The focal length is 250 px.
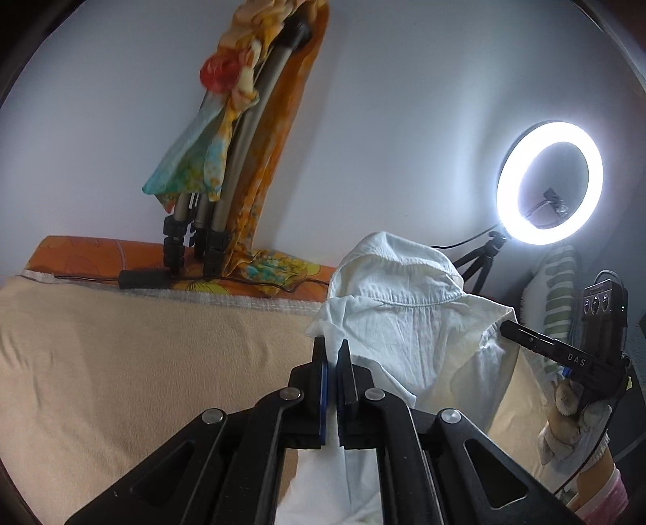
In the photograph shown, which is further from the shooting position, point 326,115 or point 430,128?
point 430,128

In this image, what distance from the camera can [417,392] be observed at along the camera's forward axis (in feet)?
0.443

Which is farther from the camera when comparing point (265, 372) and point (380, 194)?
point (380, 194)

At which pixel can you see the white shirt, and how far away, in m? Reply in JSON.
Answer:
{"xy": [408, 318], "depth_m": 0.161}

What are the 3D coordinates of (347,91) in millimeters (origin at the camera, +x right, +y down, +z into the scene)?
(22, -197, 206)

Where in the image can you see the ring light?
(550, 183)

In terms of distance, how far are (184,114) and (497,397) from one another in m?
0.378

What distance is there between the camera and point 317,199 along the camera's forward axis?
0.303 metres

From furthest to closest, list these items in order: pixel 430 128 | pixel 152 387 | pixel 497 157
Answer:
pixel 497 157, pixel 430 128, pixel 152 387

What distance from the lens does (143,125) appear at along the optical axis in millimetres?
158

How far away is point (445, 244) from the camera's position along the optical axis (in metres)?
0.425

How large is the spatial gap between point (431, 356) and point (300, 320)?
16.8cm

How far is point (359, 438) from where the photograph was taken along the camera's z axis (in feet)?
0.219

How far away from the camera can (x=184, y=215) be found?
210 millimetres

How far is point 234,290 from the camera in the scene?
27.6 centimetres

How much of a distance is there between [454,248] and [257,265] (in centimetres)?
36.6

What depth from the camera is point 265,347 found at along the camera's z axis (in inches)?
9.48

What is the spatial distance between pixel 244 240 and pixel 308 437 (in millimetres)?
240

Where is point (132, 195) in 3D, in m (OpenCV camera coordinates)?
(-0.224, -0.095, 0.206)
